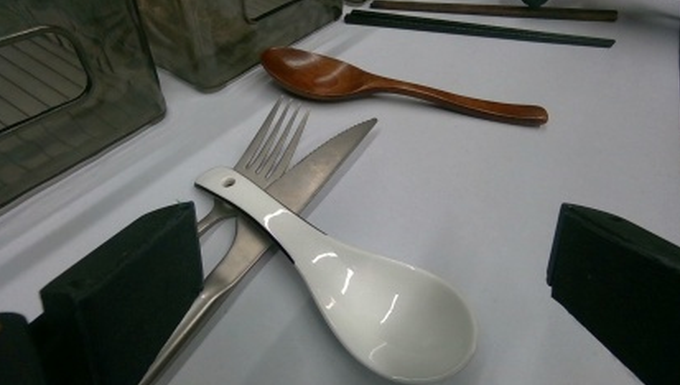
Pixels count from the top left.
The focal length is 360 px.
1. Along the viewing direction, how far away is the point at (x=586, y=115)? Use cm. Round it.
Maybe 24cm.
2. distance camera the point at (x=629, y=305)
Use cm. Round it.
7cm, roughly.
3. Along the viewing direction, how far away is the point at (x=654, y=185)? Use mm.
Its depth is about 204mm.
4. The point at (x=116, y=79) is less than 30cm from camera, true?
yes
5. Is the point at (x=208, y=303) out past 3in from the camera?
yes
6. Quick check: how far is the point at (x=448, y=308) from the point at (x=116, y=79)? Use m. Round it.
Roughly 0.17m in a straight line.
